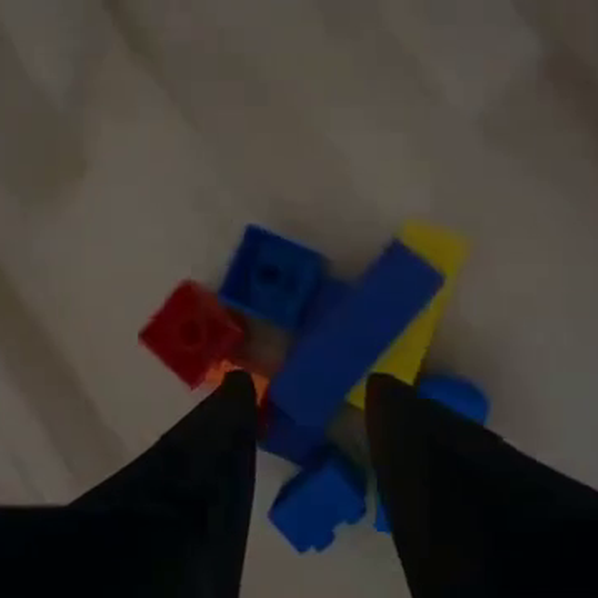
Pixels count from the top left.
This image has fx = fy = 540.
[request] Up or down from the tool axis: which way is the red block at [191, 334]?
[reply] The gripper should go down.
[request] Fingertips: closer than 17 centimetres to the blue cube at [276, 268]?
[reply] yes
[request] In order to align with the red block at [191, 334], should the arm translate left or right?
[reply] That's left.
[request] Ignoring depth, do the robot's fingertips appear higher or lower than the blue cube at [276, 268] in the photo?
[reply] In the photo, the robot's fingertips appear lower than the blue cube at [276, 268].
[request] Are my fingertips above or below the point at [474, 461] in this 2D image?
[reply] The fingertips appear above the point at [474, 461] in the 2D image.
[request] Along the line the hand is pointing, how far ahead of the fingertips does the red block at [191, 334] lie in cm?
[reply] Still 10.3 centimetres.
